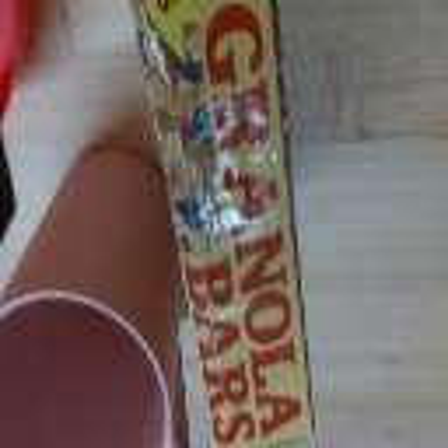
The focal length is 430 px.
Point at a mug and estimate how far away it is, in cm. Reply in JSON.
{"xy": [89, 334], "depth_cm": 22.0}
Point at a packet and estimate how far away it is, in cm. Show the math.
Pixel: (236, 229)
Edges: (175, 227), (293, 207)
Size in the image = √((293 − 175)² + (227 − 207)²) = 120 px
Real size ≈ 3.1 cm
Distance from the camera = focal length × real size ÷ size in the image = 430 × 3.1 ÷ 120 = 11.1 cm
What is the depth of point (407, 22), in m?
0.197
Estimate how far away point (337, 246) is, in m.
0.235
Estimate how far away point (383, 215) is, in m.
0.228
